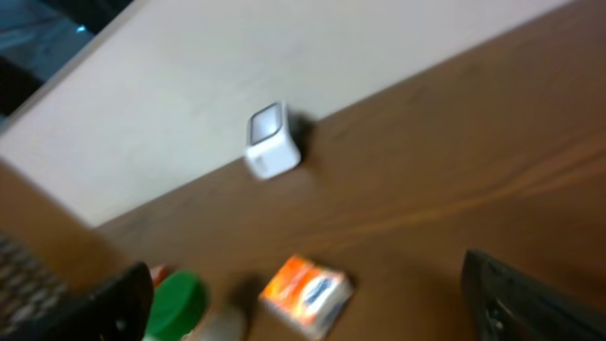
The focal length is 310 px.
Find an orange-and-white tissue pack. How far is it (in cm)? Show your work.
Pixel: (308, 292)
Endpoints: (279, 270), (338, 315)
Span in the image = √((338 − 279)² + (315 − 270)²) = 74 px
True span ≈ 7.0 cm
Distance from the camera = focal length × true span / span in the image = 310 × 7.0 / 74 = 29.3 cm
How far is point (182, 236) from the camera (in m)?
0.565
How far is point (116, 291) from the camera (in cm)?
7.7
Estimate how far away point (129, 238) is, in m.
0.712
